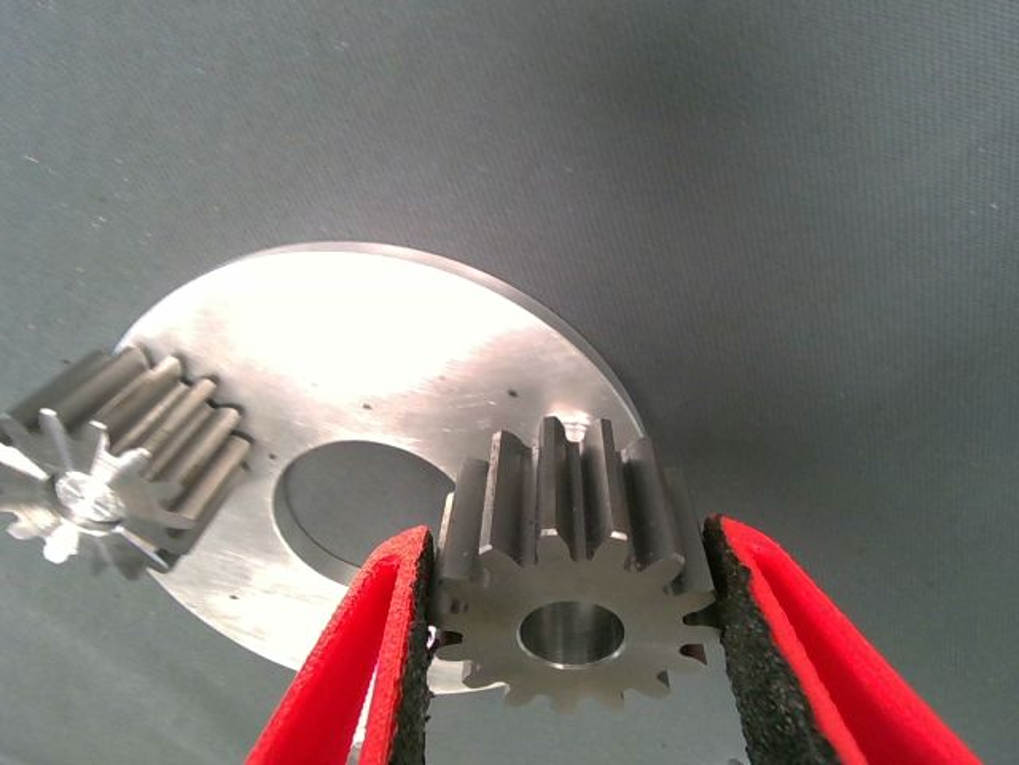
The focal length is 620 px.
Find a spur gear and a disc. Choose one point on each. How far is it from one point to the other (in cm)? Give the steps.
Spur gear: pixel (570, 564), depth: about 7.9 cm
Disc: pixel (394, 346), depth: about 12.4 cm
Difference in the image plane: about 4.4 cm
Depth difference = 12.4 - 7.9 = 4.5 cm
Distance = sqrt(difference in the image plane^2 + depth difference^2) = sqrt(4.4^2 + 4.5^2) = 6.3 cm
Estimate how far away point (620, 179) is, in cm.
11.0
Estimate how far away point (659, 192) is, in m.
0.111
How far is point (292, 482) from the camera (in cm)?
15.0
